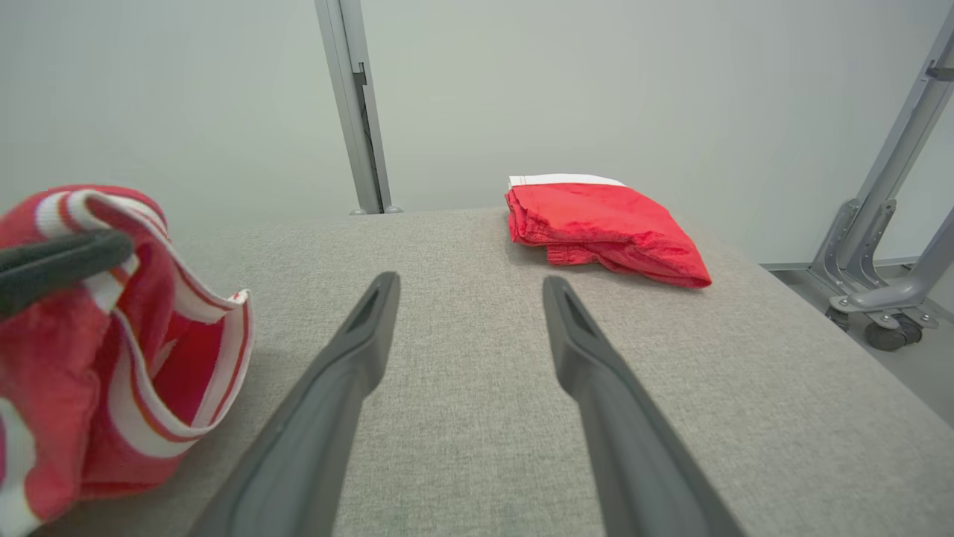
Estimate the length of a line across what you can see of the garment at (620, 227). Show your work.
Actual size ≈ 14.6 cm
Opposite edges: (510, 209), (691, 240)
Size in the image = √((691 − 510)² + (240 − 209)²) = 184 px
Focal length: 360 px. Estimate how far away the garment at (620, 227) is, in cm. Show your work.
Distance from the camera = focal length × actual size ÷ size in the image = 360 × 14.6 ÷ 184 = 28.6 cm
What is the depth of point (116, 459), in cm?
11.4
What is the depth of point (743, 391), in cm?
20.6
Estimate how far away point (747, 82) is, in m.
0.599
